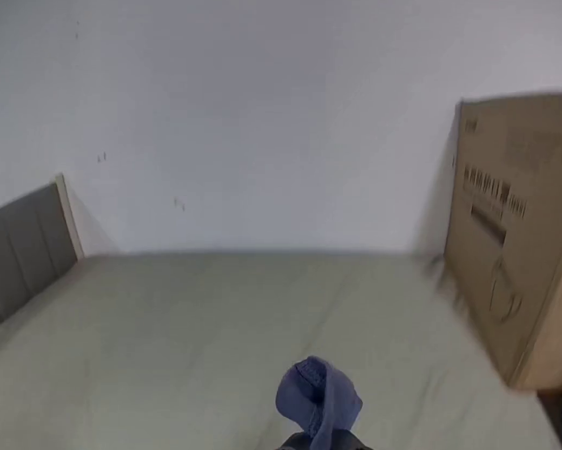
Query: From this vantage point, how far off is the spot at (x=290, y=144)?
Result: It's 96.5 centimetres away.
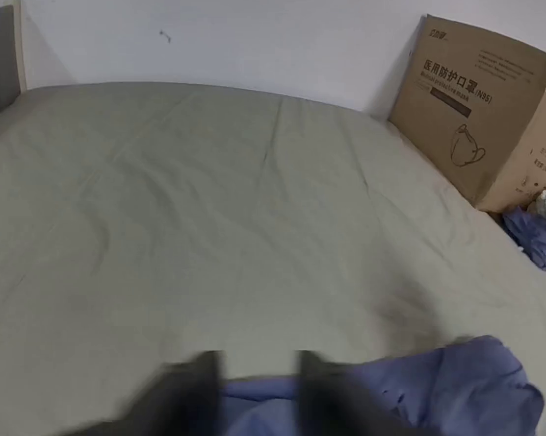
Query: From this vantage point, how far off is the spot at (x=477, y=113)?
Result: It's 65.5 centimetres away.
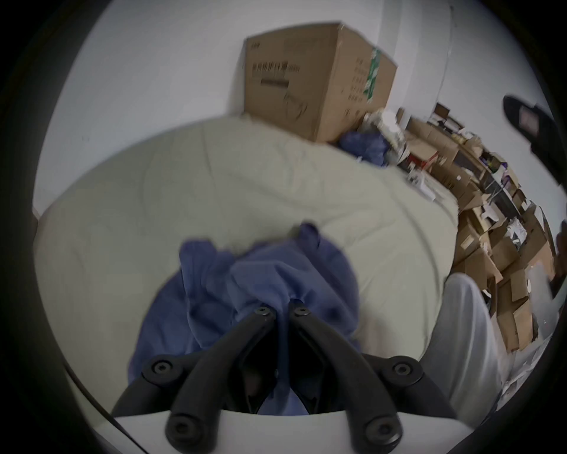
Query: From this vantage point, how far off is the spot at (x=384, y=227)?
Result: It's 33.4 centimetres away.
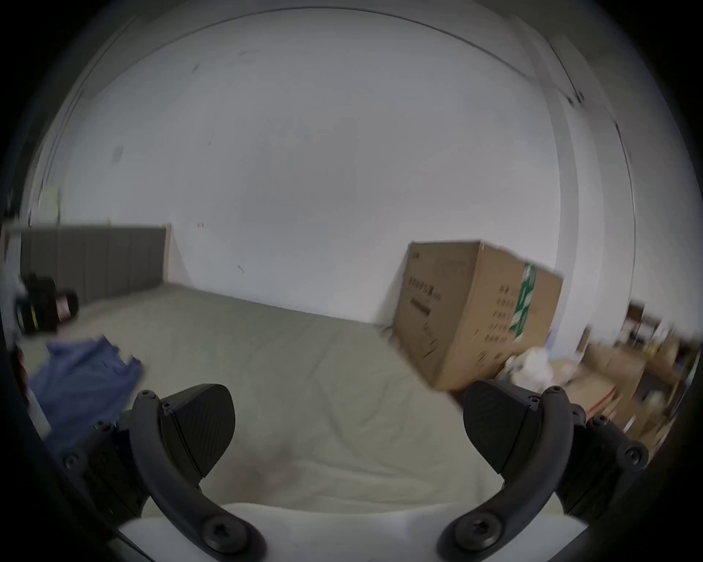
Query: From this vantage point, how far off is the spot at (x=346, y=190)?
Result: It's 106.2 centimetres away.
